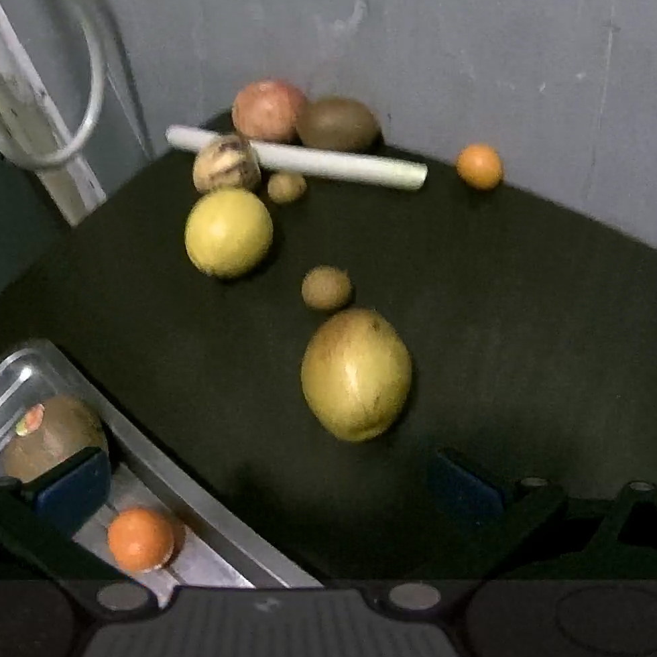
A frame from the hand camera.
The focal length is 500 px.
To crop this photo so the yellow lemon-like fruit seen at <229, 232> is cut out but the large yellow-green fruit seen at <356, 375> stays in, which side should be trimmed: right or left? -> left
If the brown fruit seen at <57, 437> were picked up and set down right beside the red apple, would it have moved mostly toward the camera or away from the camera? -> away from the camera
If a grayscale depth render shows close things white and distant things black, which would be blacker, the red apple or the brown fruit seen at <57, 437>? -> the red apple
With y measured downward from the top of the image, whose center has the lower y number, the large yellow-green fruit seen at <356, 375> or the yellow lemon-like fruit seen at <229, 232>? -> the yellow lemon-like fruit
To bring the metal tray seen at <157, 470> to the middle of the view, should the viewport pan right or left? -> left
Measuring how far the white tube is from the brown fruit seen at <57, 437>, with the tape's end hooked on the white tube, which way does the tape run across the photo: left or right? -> left
